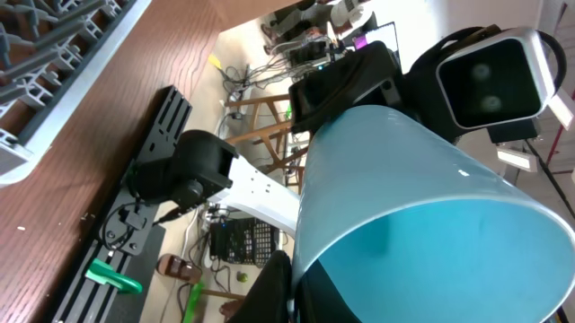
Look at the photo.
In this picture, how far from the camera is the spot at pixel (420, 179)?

0.069 m

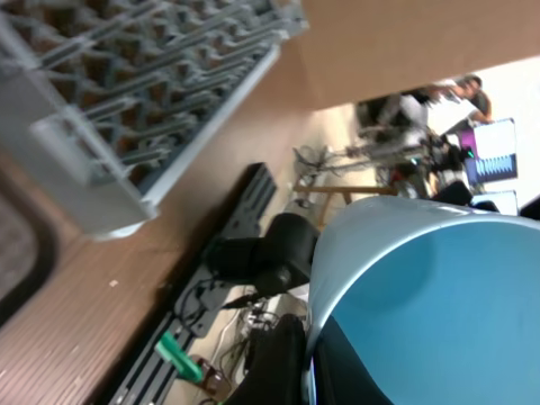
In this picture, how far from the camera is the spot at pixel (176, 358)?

0.425 m

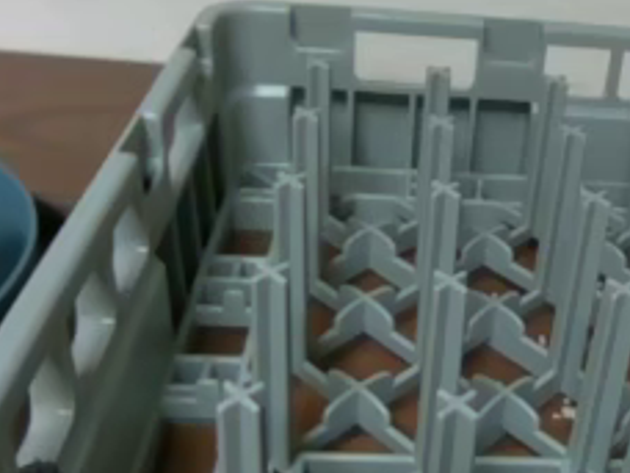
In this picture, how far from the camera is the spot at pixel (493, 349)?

0.358 m

